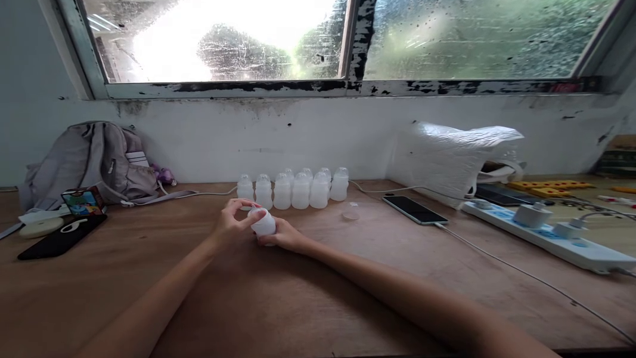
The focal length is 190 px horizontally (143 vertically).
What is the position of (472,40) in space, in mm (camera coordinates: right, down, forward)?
(517, -645, 791)

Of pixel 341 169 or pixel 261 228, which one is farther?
pixel 341 169

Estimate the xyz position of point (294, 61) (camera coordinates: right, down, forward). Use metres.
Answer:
(-0.730, -5.078, 5.800)

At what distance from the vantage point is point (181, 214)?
1.522 ft

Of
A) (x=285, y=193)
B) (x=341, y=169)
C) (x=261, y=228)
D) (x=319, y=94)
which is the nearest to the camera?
(x=261, y=228)

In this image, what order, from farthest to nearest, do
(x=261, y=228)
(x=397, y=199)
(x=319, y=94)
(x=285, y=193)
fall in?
(x=397, y=199), (x=319, y=94), (x=285, y=193), (x=261, y=228)

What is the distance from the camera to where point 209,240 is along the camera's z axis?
0.902 ft

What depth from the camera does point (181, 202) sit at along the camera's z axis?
1.724ft

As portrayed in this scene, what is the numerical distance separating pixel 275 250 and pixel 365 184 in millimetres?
540

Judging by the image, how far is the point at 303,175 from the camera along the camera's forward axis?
532 mm

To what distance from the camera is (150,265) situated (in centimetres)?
28.4

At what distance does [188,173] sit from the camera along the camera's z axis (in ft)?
2.195

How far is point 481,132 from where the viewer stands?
63.3 cm

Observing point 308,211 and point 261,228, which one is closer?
point 261,228

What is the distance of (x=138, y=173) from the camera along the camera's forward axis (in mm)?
497

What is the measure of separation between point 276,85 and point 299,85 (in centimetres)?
7.9

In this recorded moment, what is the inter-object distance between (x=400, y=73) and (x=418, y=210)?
2.159ft

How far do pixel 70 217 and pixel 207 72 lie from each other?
4453 mm

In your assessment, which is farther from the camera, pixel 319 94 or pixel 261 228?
pixel 319 94

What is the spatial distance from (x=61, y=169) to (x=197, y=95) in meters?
0.561

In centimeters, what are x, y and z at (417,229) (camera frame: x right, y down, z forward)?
(21.8, 15.5, 54.9)

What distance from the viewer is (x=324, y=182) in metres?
0.565

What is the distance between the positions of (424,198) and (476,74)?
0.661 metres
